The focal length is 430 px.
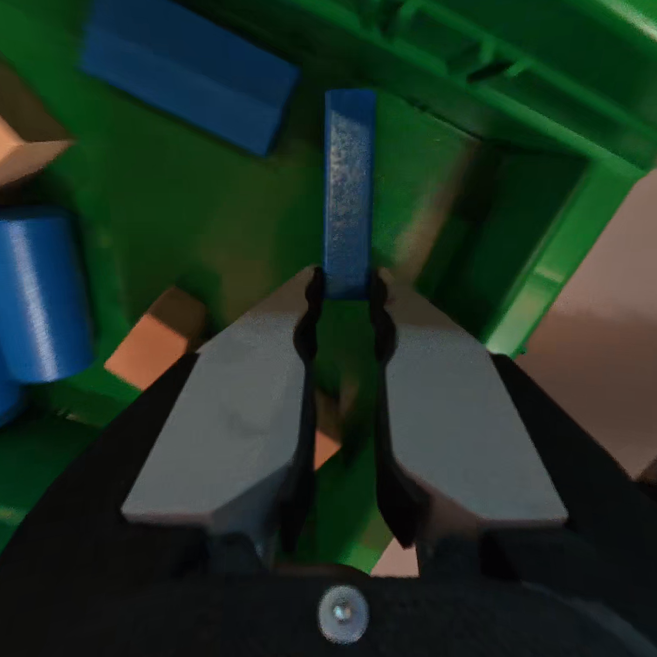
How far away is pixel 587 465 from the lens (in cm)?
7.0

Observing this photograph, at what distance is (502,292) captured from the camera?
0.427 feet

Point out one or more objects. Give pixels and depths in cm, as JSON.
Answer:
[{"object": "thin blue block", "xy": [348, 185], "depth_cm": 12.6}]

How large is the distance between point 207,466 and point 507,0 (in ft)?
0.288

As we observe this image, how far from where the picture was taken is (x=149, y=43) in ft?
0.429

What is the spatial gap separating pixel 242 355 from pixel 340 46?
0.091m

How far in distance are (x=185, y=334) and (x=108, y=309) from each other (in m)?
0.048

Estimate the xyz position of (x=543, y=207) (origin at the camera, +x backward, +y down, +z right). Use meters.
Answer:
(-0.123, -0.036, 0.064)

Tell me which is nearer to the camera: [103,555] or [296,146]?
[103,555]

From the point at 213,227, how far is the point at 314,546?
14.0 centimetres

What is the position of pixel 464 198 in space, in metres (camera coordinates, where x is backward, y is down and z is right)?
(-0.163, -0.050, 0.053)

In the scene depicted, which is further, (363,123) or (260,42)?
(260,42)

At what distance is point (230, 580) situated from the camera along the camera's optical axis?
0.179ft

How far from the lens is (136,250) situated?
17.5 centimetres

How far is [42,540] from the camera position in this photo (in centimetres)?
6.4

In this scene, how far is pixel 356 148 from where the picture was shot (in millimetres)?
122

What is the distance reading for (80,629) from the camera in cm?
5.2

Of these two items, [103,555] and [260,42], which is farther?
[260,42]
